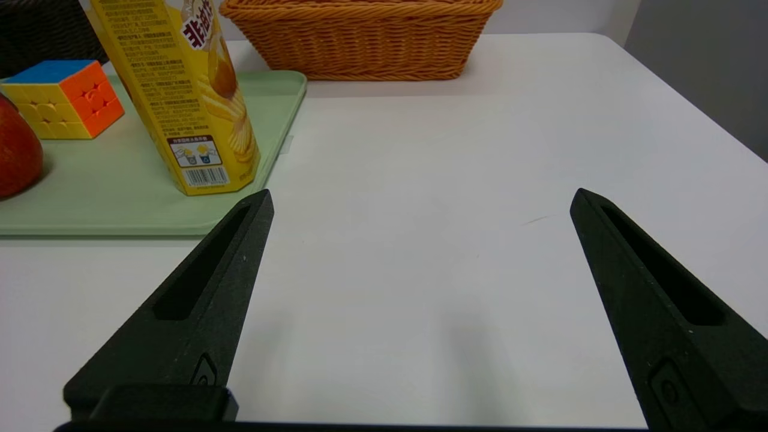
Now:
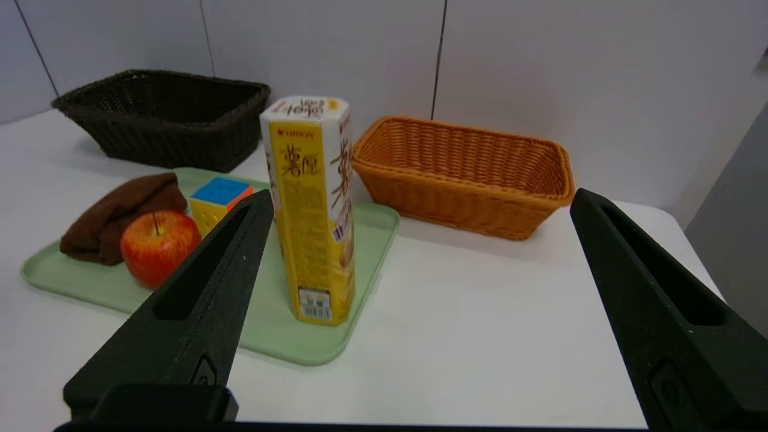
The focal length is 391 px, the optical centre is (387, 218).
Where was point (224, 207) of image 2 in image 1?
[57, 86]
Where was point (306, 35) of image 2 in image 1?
out of view
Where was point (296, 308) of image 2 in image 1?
[179, 177]
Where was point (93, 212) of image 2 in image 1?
out of view
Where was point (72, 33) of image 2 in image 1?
out of view
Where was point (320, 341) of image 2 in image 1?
[219, 210]
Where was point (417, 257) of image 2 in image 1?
[334, 112]
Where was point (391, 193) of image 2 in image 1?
[288, 48]
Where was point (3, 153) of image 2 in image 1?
out of view
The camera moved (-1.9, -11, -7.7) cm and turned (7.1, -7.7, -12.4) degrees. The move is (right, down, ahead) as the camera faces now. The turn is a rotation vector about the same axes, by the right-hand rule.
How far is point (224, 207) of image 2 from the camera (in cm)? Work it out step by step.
Same point in image 1: (57, 86)
Lens distortion: small
Without the rotation = (57, 86) rotated by (-7.1, 7.7, 12.4) degrees = (174, 94)
Disparity in y = 94 - 207 = -113 px
Pixels from centre = 94 - 218 = -124 px
Depth = (focal length · move down - pixels from centre · move ahead) / disparity = (391 · (-11) - (-124) · (-7.7)) / (-113) = (-4301 - 954.8) / (-113) = -5255.8 / (-113) = 46.5 cm
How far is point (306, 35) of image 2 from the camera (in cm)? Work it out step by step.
Same point in image 1: out of view, so can't triangulate
Estimated depth ≈ 61.1 cm
